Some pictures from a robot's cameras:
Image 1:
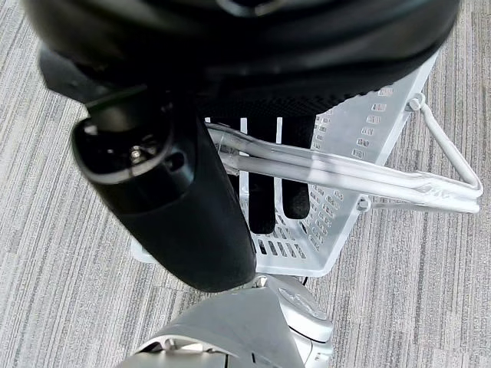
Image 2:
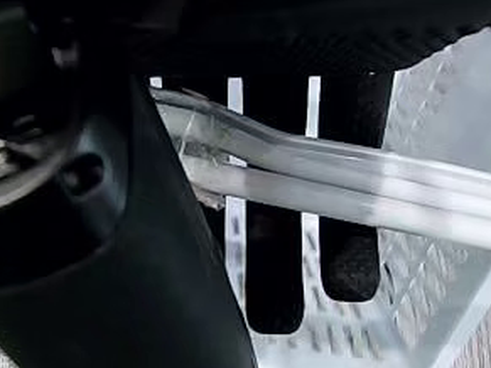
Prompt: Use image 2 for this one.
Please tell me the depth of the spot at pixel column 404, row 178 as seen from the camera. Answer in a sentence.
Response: Its depth is about 9.9 centimeters.

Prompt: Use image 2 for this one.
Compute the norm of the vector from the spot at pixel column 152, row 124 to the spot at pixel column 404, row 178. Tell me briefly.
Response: approx 5.6 centimeters

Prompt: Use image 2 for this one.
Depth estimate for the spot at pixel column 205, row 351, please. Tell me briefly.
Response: Maybe 7.5 centimeters.

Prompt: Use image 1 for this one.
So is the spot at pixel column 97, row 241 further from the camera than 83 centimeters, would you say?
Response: no

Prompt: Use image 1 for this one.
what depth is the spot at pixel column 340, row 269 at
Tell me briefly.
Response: About 60.7 centimeters.

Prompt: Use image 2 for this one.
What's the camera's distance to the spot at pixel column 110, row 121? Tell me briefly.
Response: About 5.6 centimeters.

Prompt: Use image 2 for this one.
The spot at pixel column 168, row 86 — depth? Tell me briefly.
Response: Around 9.6 centimeters.

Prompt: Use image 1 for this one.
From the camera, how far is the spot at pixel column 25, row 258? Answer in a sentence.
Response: Its depth is about 62.9 centimeters.

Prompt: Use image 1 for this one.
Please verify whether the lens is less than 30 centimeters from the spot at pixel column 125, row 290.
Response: no

